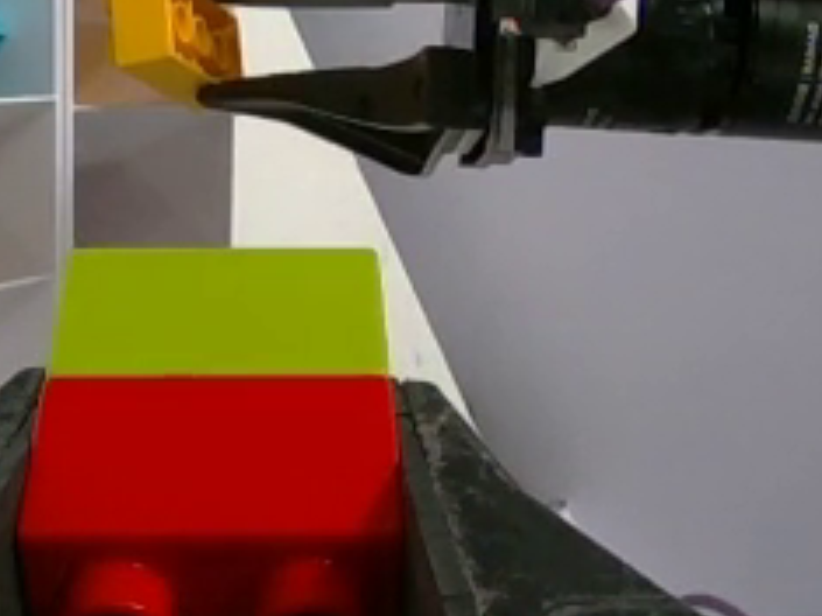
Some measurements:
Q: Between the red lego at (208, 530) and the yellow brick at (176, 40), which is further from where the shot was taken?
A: That's the yellow brick.
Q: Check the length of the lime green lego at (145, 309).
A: 0.032m, roughly.
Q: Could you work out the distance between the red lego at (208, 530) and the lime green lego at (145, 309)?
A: Best guess: 0.030m.
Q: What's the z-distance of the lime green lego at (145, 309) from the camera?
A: About 0.137m from the camera.
